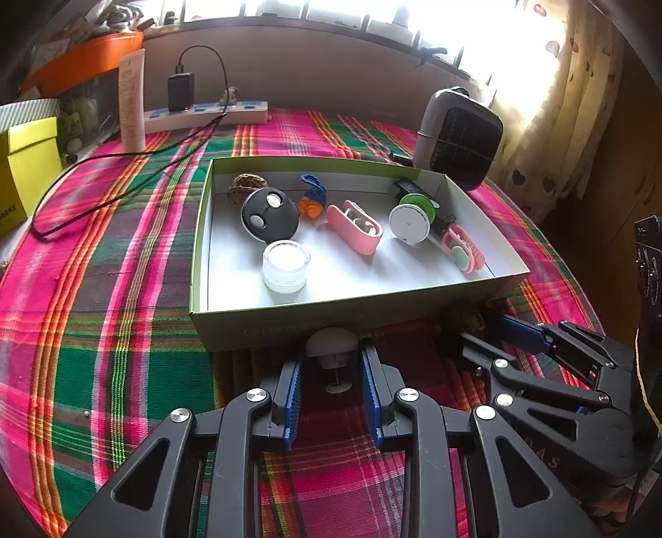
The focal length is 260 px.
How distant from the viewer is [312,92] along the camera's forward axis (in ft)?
1.518

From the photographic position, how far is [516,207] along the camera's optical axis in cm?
37.7

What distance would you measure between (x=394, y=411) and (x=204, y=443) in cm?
6.2

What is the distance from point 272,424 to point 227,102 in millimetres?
421

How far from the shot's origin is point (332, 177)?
21.6cm

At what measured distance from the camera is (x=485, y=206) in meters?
0.317

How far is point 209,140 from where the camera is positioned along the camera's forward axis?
0.900 ft

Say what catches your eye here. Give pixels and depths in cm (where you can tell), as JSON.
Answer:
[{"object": "white-and-green spool", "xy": [412, 219], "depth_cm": 18.8}, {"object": "shallow green box", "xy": [290, 327], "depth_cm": 11.3}, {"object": "walnut", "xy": [247, 187], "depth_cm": 16.8}, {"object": "white tube", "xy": [131, 102]}, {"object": "charger", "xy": [181, 92], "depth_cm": 27.0}, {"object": "pink clip", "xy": [355, 226], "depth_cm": 17.4}]

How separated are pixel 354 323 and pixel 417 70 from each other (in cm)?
66.1

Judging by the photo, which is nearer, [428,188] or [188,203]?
[188,203]

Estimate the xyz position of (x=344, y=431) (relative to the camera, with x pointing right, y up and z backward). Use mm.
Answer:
(6, -72, -107)

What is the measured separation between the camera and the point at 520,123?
19.29 inches

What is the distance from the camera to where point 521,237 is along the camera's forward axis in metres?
0.291

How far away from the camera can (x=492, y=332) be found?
0.508 feet

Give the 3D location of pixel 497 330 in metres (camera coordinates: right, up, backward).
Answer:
(0.118, -0.035, -0.151)

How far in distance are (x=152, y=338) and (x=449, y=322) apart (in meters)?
0.173

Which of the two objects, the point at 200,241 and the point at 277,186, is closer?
the point at 200,241

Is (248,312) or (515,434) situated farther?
(248,312)
